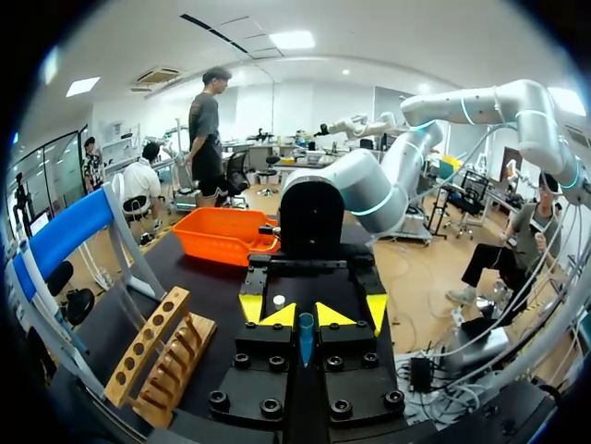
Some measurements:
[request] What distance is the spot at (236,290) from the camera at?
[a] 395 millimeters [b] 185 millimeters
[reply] a
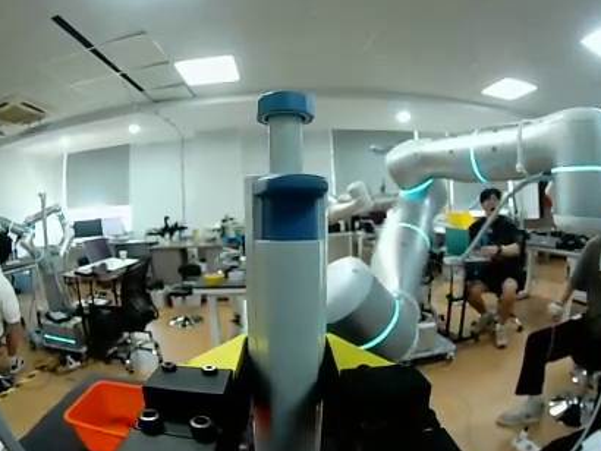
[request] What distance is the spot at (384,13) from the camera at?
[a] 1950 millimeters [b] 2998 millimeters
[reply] a
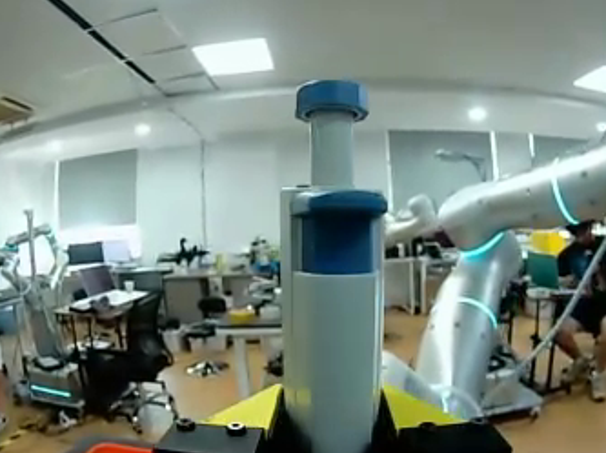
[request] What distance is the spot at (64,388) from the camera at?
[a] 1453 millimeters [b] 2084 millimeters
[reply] b
